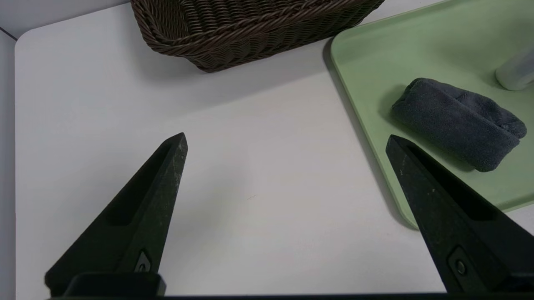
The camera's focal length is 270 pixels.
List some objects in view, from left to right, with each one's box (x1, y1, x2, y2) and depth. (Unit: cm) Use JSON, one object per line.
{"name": "brown wicker basket", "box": [131, 0, 384, 72], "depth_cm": 26.1}
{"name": "green tray", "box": [331, 0, 534, 228], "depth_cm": 35.2}
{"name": "dark gray towel", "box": [392, 78, 526, 172], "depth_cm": 26.7}

